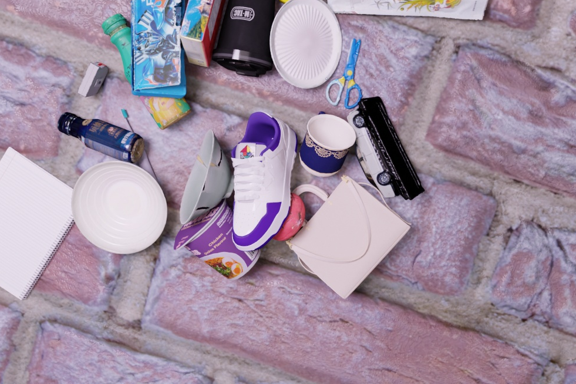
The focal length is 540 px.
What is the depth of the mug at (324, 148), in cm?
96.0
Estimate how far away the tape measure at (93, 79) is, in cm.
96.3
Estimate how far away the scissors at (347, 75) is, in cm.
97.2
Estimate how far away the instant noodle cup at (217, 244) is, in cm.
97.7
